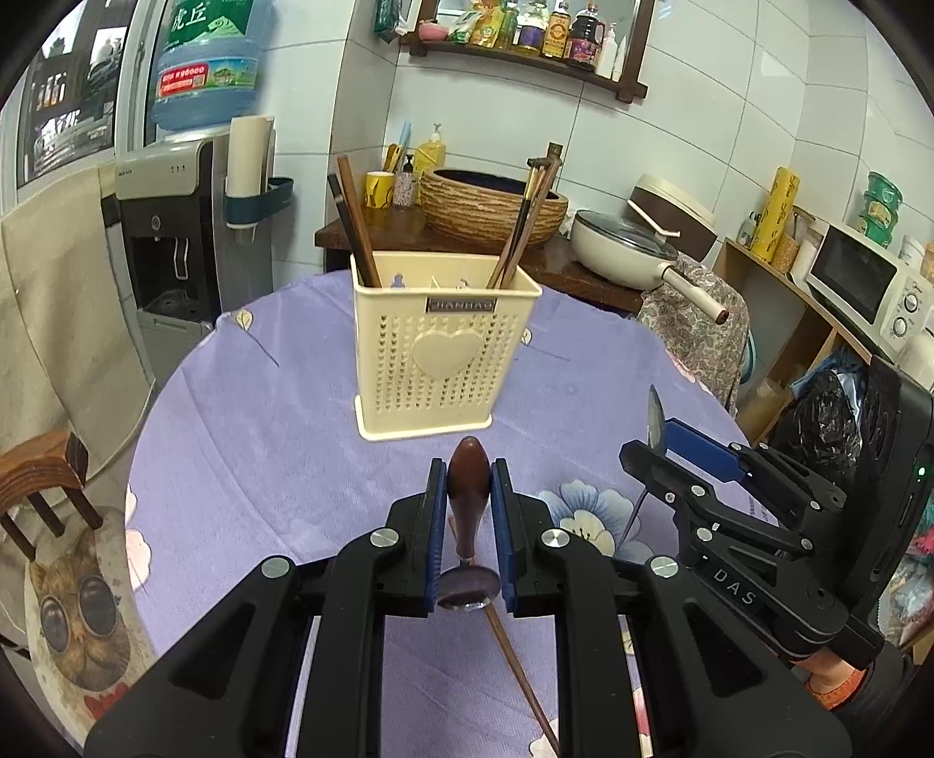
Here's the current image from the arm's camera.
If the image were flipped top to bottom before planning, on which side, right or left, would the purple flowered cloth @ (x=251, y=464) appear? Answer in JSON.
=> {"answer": "left"}
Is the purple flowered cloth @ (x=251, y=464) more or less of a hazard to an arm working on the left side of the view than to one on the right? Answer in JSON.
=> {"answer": "more"}
